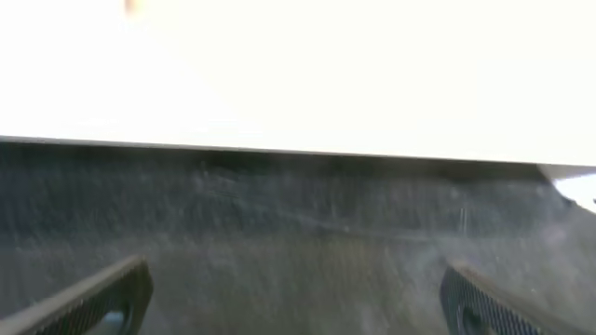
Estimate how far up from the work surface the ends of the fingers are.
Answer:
15.4 cm.
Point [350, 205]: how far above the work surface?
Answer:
0.0 cm.
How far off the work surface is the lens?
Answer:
24.8 cm.
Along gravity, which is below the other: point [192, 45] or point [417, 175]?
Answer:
Point [417, 175].
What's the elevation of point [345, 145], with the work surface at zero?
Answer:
8.5 cm.
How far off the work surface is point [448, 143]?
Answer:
8.4 cm.
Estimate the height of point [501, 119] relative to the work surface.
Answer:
8.3 cm.
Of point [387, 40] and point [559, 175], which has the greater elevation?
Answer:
Point [387, 40].
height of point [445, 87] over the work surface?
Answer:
8.3 cm.
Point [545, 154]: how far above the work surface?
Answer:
8.4 cm.
